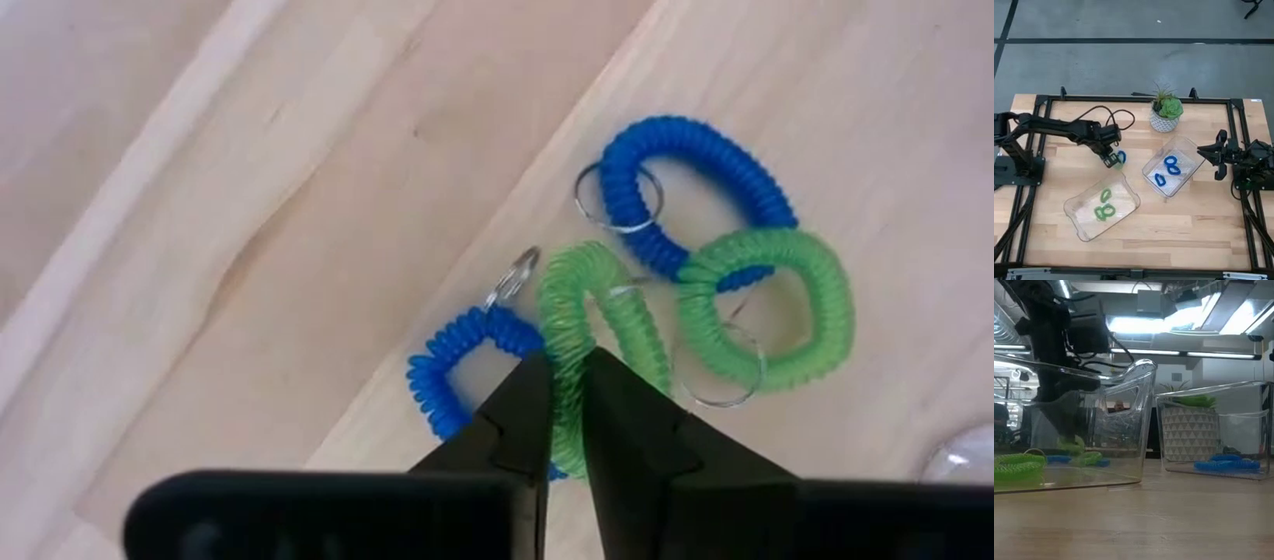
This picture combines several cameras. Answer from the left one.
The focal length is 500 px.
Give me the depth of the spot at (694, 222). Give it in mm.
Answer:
Around 144 millimetres.
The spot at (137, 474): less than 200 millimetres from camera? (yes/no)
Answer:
Yes.
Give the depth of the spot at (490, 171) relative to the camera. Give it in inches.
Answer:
It's 5.6 inches away.
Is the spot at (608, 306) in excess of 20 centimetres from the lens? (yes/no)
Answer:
No.
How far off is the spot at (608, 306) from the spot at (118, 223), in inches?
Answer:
5.5 inches
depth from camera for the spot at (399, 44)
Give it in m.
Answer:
About 0.141 metres from the camera.
